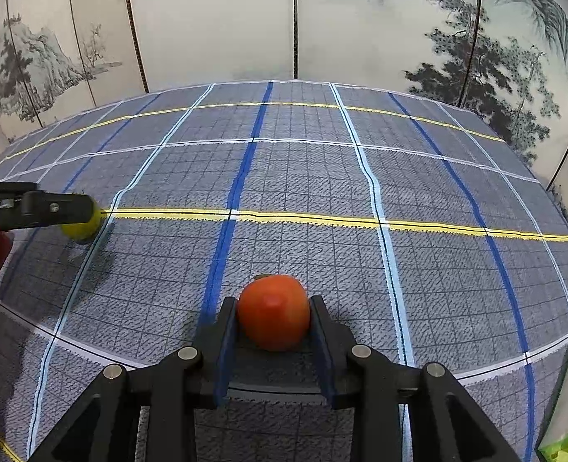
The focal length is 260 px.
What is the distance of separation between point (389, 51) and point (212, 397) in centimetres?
76.5

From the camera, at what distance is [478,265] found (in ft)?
0.472

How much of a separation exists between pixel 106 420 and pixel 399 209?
20.2 cm

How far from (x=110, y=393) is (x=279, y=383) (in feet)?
0.245

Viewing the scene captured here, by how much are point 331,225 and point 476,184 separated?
0.183m

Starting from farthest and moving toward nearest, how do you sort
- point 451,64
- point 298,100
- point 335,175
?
point 451,64
point 298,100
point 335,175

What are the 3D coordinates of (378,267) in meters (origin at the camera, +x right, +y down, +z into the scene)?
(0.057, 0.021, 0.145)

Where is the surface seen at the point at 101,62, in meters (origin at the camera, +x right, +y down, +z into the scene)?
(-0.713, -0.687, 0.646)

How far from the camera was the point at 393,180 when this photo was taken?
7.95 inches

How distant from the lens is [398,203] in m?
0.182

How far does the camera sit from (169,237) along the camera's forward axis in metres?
0.159

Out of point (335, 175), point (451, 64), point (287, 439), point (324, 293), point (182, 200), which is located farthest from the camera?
point (451, 64)

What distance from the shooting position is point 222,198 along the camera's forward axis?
0.599 feet

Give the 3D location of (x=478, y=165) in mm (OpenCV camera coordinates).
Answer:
(236, -80, 234)

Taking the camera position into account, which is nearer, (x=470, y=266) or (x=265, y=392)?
(x=265, y=392)

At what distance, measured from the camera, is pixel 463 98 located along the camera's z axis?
1.703 feet

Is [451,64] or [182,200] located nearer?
[182,200]

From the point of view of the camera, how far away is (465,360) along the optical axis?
10.2 centimetres

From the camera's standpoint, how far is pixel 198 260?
0.147 meters

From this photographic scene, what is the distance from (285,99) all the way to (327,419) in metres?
0.358

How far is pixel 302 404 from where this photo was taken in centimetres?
9.4

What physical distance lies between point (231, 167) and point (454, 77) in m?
0.696

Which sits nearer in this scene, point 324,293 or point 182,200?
point 324,293
